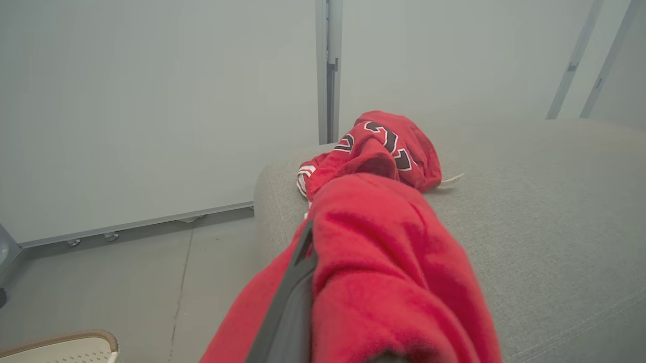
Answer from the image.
> depth of the surface at (x=50, y=283)
a: 24.9 cm
b: 65.4 cm
c: 15.4 cm
d: 40.4 cm
b
> How far away does the surface at (x=210, y=42) sit from the point where this was shot?
a: 62.6 cm
b: 120.3 cm
a
> How far from the camera would you say the surface at (x=207, y=101) is?
a: 143.2 cm
b: 296.9 cm
c: 615.6 cm
d: 69.1 cm
d
> Tell me the distance from the viewpoint to the surface at (x=221, y=97).
a: 36.7 cm
b: 132.6 cm
c: 19.3 cm
d: 69.8 cm
d
> How far is the surface at (x=185, y=252) from where the picture was taken?
a: 73.8 cm
b: 106.1 cm
a
> Can you tell how far the surface at (x=329, y=79) is from the camera?
a: 77.5 cm
b: 134.8 cm
c: 44.5 cm
a
